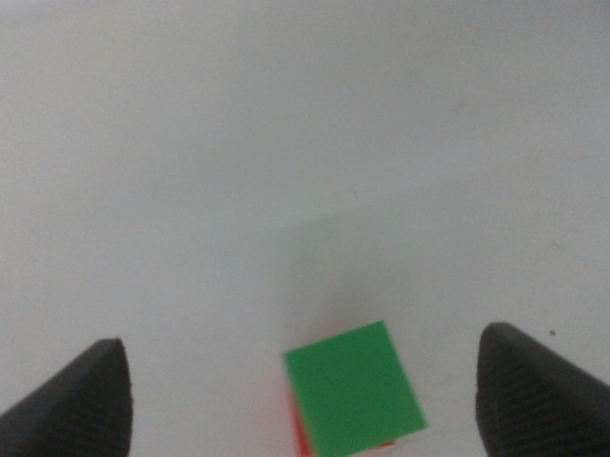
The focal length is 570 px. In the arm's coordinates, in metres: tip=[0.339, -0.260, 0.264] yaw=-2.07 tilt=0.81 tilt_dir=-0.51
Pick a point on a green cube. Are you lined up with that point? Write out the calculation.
Green cube: at (355, 389)
Where the gripper would land if lowered straight down: (310, 429)
Error right in the image ≈ 0.019 m
Error up in the image ≈ 0.015 m
Image right, in the arm's axes = (cos(yaw), sin(yaw)) = (cos(-2.07), sin(-2.07)) = (-0.479, -0.878)
Image up, in the arm's axes = (-sin(yaw), cos(yaw)) = (0.878, -0.479)
Move = error right · image right + error up · image up = 0.019 · (-0.479, -0.878) + 0.015 · (0.878, -0.479) = (0.004, -0.024) m
New position = tip + move = (0.339, -0.260) + (0.004, -0.024) = (0.343, -0.284) m
Length of the move = √(0.004² + (-0.024)²) = 0.024 m
Lined up (within 0.02 m)? 0.024 ≥ 0.02, so no
